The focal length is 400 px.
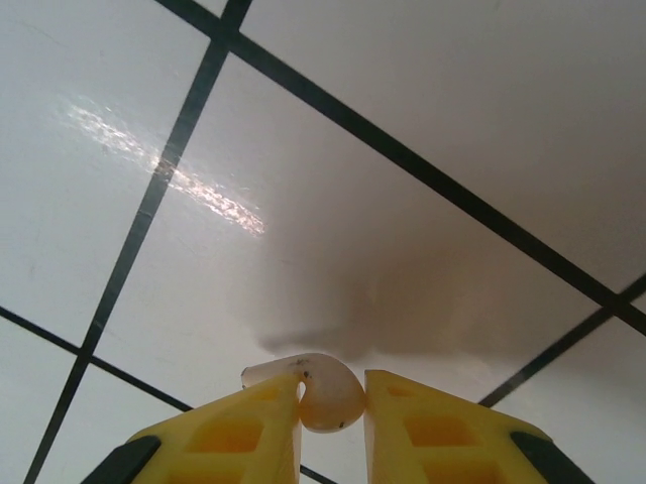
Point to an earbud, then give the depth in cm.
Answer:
(321,388), 8.9 cm

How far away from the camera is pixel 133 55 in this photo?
0.253 feet

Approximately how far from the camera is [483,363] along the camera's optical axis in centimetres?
10.1

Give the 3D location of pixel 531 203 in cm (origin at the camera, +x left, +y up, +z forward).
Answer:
(-4.2, 0.9, 8.0)

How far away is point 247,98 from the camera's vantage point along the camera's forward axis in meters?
0.08

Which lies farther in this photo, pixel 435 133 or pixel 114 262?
pixel 114 262

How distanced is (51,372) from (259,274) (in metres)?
0.08

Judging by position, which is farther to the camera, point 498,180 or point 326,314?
point 326,314

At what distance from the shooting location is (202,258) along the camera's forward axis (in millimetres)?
97

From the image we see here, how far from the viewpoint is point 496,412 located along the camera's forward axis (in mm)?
68

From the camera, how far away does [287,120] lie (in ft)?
0.26

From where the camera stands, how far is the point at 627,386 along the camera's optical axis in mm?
98

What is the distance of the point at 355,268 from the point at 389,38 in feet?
0.16

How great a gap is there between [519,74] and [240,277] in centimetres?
7.3

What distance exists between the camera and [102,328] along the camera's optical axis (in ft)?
0.37

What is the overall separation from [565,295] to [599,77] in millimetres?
46

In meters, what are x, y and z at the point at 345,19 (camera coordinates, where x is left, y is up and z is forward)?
(-0.004, 0.040, 0.070)
